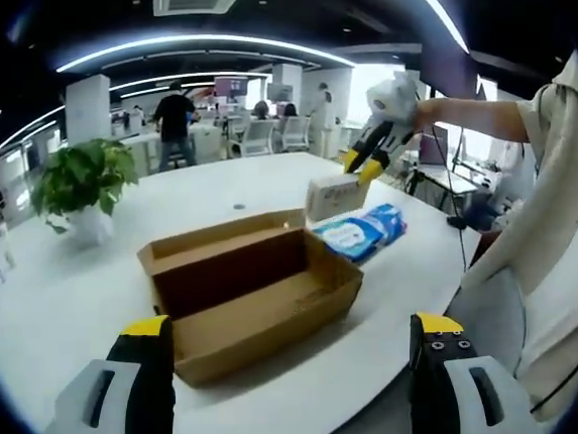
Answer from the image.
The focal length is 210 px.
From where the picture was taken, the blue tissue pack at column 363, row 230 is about 505 mm away.
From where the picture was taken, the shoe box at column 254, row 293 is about 367 mm away.
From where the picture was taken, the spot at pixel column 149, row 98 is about 4750 mm away.
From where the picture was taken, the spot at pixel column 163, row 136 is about 2289 mm away.
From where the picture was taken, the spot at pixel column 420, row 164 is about 857 mm away.
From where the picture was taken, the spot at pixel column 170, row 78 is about 4784 mm away.
